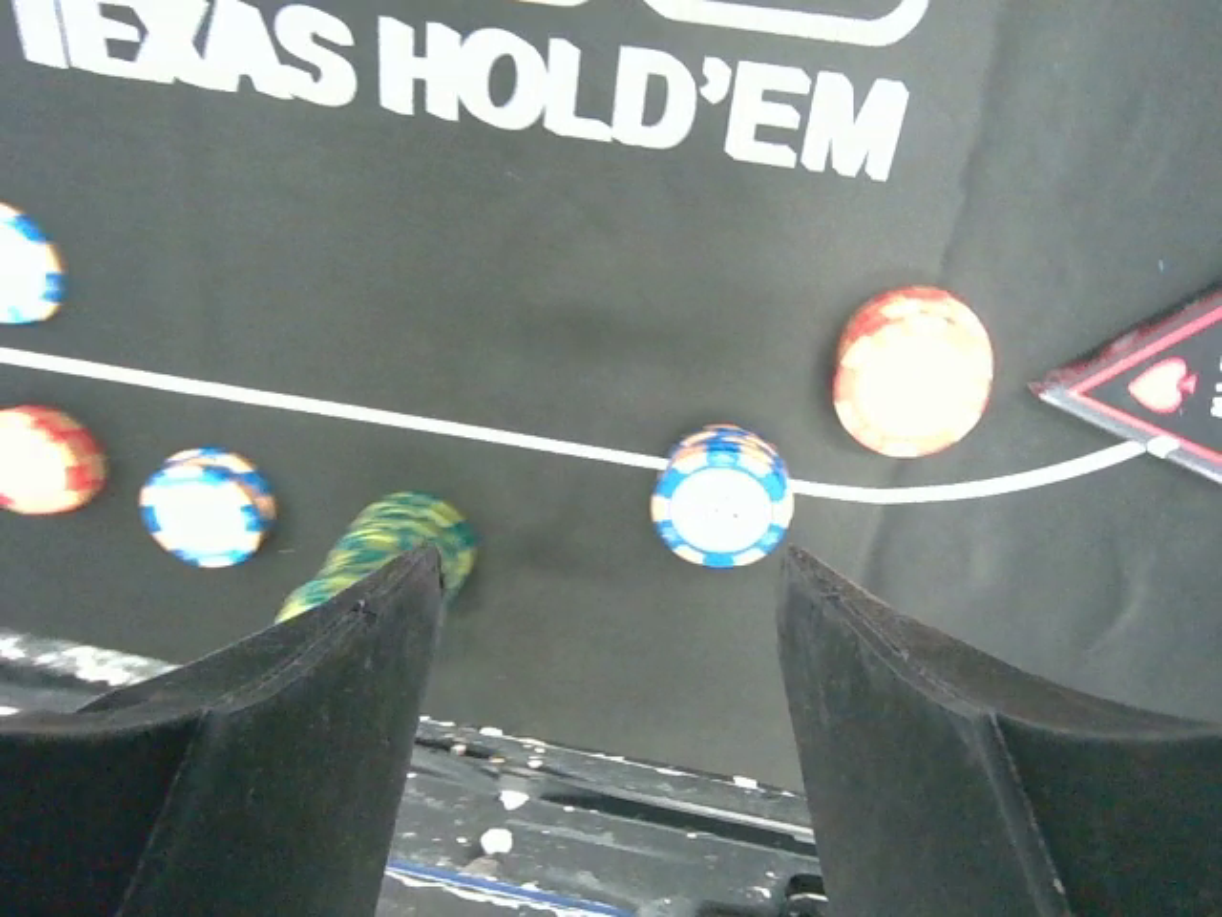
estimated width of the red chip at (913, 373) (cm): 4.0
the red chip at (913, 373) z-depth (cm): 19.9
